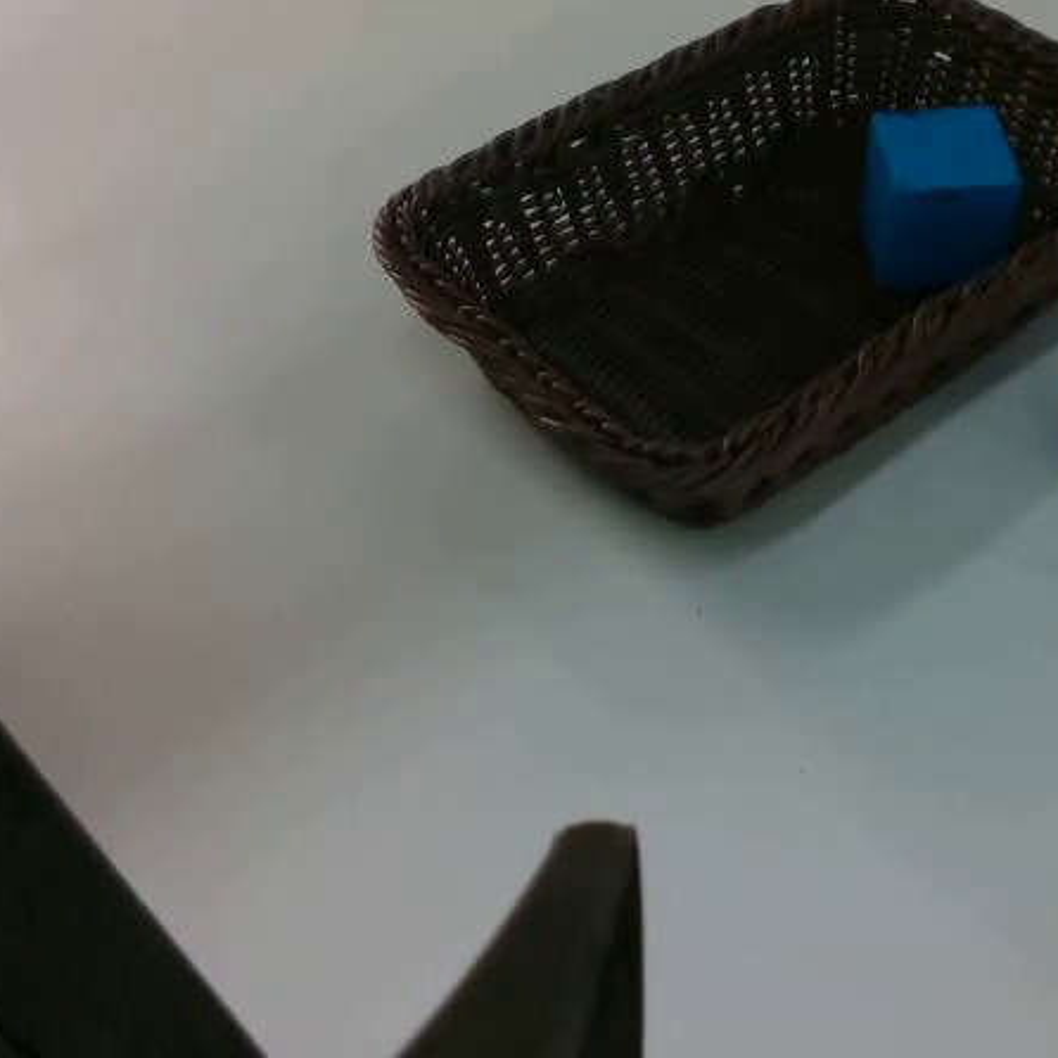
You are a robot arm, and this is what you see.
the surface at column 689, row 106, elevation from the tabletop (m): 0.056
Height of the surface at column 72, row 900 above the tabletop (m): 0.000
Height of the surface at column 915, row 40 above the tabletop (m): 0.052
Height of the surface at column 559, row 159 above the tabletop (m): 0.060
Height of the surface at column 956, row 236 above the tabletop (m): 0.043
